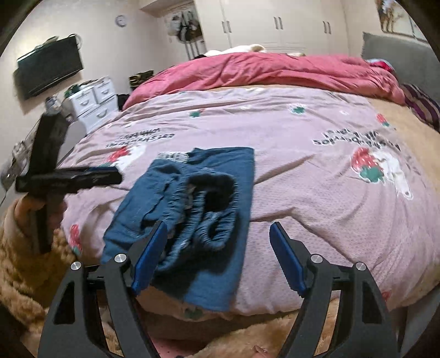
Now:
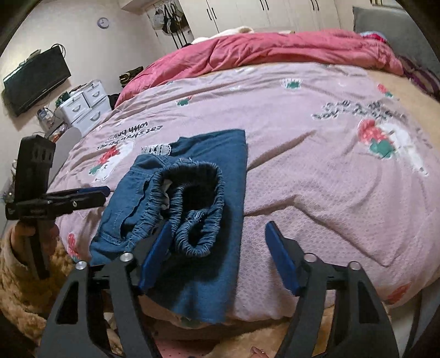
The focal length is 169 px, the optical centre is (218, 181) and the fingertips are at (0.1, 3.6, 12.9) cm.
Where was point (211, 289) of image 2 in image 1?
[219, 280]
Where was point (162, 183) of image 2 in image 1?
[188, 186]
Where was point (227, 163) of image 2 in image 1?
[238, 176]
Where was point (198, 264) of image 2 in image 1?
[210, 258]
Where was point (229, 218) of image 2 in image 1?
[238, 221]
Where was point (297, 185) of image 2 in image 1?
[295, 200]
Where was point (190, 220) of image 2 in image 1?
[208, 219]
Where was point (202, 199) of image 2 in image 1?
[218, 203]
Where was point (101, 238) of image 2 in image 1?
[117, 230]
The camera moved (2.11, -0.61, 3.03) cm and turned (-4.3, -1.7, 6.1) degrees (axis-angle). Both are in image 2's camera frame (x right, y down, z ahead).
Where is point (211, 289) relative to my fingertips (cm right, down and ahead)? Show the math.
In image 1: (219, 280)
Lens distortion: large, but it mostly cancels out here
Corrected for the turn = (219, 280) rotated by (4.3, 1.7, -6.1) degrees = (233, 263)
Parallax in y = 263 - 289 = -26 px
Pixels from centre = 263 - 181 = 82 px
Depth = (focal length * move down - pixels from centre * move ahead) / parallax = (169 * (-0.61) - 82 * 3.03) / (-26) = (-103.09 - 248.46) / (-26) = -351.55 / (-26) = 13.5 cm
Right of the camera ~ -0.7 cm
Down from the camera ~ 10.2 cm
Offset = (right, down, depth) - fingertips = (-0.7, 10.2, 13.5) - (0.1, 3.6, 12.9) = (-0.8, 6.6, 0.6) cm
Between the fingers? no
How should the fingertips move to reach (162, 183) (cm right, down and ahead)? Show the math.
In image 1: (188, 186)
Lens distortion: too large to triangulate
Depth by eye ~ 14.4 cm
Right of the camera ~ -5.0 cm
Down from the camera ~ 0.2 cm
Offset = (right, down, depth) - fingertips = (-5.0, 0.2, 14.4) - (0.1, 3.6, 12.9) = (-5.1, -3.4, 1.5) cm
Between the fingers? no
